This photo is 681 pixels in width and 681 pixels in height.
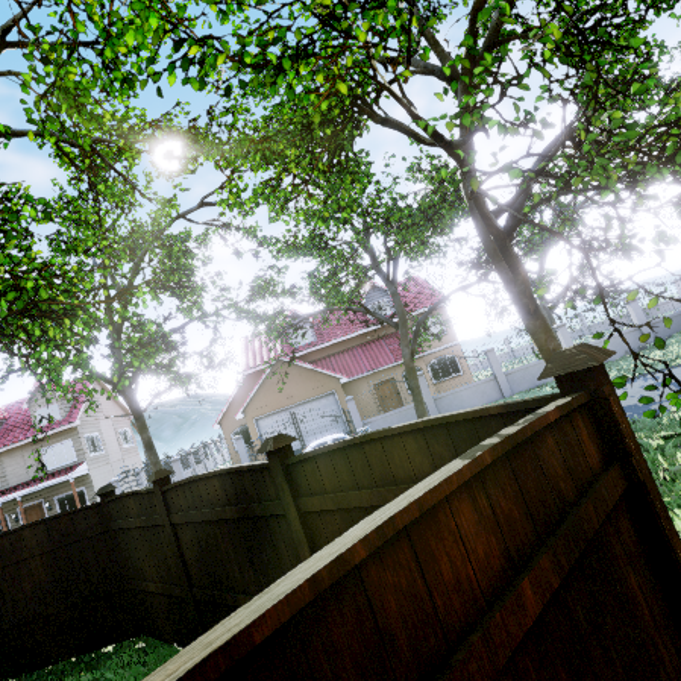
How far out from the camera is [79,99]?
5900mm

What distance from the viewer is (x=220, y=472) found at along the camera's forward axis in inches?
213

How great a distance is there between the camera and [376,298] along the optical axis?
3554 cm

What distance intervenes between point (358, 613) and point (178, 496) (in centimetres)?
568

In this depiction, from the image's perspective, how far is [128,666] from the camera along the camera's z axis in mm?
6916

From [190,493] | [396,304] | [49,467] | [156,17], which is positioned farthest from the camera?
[49,467]

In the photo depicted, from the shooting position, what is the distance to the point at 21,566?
317 inches

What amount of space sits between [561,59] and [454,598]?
5.90m

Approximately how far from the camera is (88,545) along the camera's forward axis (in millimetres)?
8140

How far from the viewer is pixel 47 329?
8.95 m

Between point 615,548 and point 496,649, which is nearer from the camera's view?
point 496,649

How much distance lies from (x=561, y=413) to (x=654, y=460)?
7.78 meters

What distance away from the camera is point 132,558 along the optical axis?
7764 mm

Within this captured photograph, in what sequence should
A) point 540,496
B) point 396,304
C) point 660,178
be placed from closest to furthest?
point 540,496, point 660,178, point 396,304

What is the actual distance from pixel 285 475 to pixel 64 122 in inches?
229

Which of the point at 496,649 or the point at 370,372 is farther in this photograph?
the point at 370,372

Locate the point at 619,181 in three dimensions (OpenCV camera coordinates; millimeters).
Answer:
(4586, -2648, 8635)

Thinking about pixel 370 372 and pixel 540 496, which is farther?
pixel 370 372

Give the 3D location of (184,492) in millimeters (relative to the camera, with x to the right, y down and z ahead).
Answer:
(-2070, 1991, 6157)

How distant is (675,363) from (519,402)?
18678 mm

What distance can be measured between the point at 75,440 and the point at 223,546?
2702 centimetres

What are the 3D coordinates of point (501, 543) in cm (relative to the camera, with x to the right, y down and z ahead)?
(56, 73, 180)

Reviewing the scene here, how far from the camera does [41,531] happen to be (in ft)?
26.7
